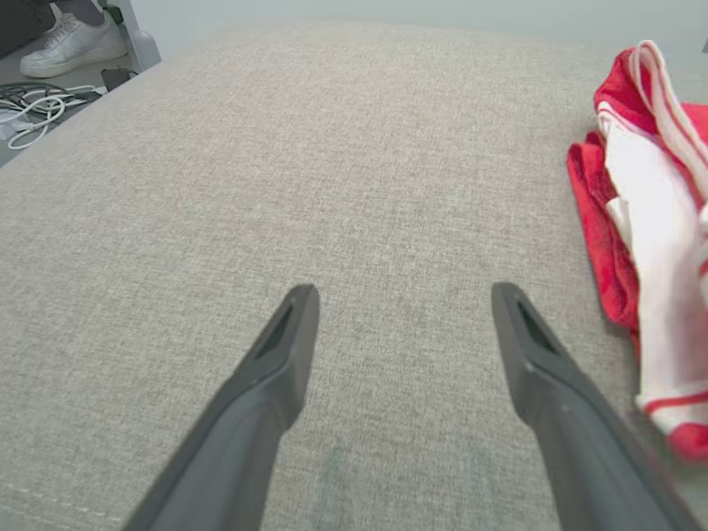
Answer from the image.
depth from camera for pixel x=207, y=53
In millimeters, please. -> Around 402 millimeters.
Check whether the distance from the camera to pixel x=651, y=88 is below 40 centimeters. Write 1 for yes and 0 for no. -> 1
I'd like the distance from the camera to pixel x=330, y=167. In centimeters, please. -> Around 23.9 centimeters.
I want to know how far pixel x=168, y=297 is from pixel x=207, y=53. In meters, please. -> Around 0.293 meters.
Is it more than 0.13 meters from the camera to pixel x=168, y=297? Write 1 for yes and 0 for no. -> 1
